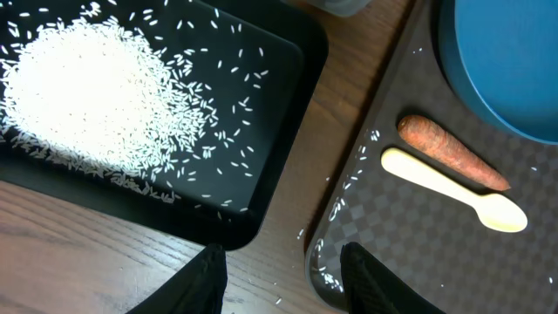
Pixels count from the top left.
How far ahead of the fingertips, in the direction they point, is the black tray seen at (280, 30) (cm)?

18.8 cm

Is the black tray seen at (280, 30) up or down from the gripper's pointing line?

up

